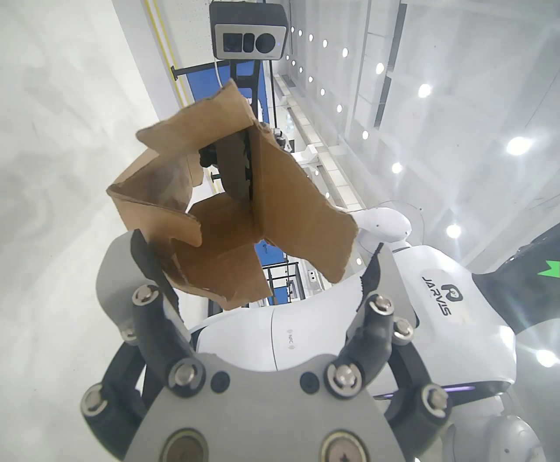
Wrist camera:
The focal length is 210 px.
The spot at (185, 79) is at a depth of 8 ft.
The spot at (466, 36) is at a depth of 8 ft.
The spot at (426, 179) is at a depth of 12 ft.
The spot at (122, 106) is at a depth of 1 ft.
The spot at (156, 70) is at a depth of 6 ft.
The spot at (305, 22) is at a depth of 18 ft.
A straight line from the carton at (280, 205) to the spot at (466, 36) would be 15 ft long.
